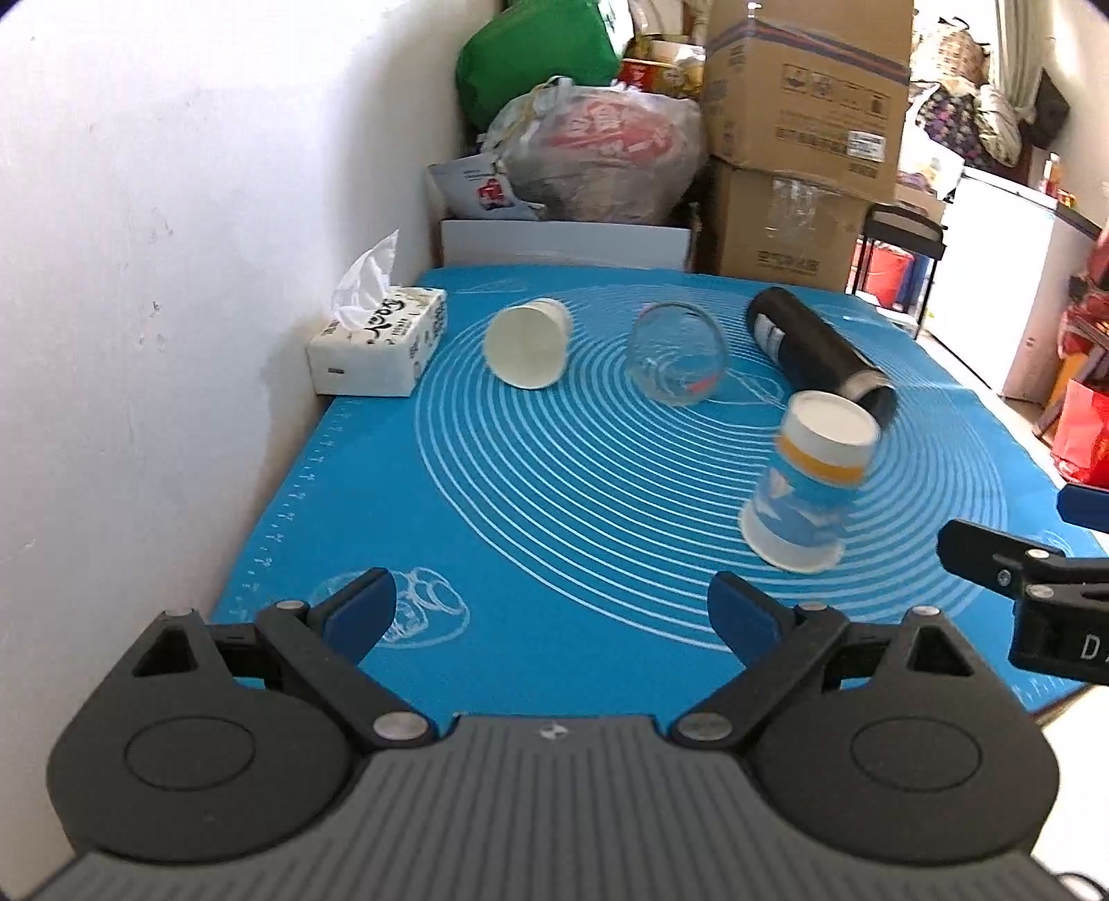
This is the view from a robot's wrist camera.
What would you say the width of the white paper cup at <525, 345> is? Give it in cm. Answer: roughly 6.6 cm
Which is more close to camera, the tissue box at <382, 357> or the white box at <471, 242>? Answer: the tissue box
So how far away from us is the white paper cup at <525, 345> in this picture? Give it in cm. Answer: roughly 40.5 cm
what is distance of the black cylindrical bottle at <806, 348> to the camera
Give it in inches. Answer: roughly 16.0 in
